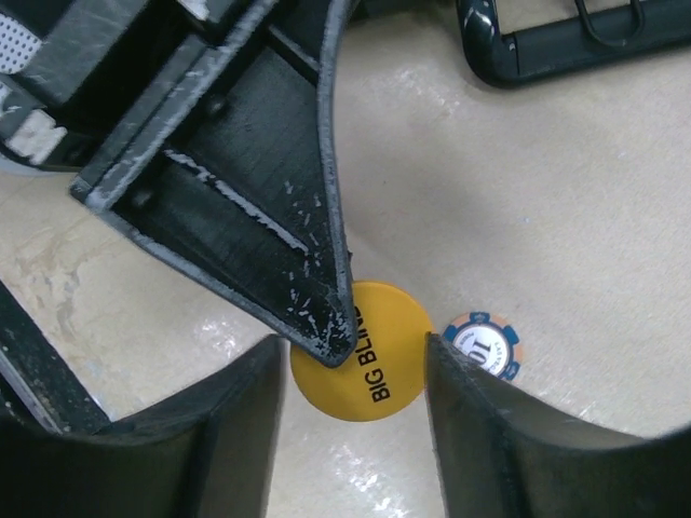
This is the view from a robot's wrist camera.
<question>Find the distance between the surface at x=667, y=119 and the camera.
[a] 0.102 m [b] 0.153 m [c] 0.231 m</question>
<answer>[c] 0.231 m</answer>
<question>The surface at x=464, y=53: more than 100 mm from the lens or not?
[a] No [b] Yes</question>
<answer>[b] Yes</answer>
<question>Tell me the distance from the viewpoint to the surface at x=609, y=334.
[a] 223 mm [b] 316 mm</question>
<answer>[a] 223 mm</answer>
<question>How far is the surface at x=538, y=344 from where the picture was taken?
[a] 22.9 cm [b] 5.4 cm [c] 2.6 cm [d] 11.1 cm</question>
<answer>[a] 22.9 cm</answer>
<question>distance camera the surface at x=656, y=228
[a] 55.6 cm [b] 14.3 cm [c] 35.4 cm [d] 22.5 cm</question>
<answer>[d] 22.5 cm</answer>
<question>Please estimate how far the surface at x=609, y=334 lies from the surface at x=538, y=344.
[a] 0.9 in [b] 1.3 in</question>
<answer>[b] 1.3 in</answer>
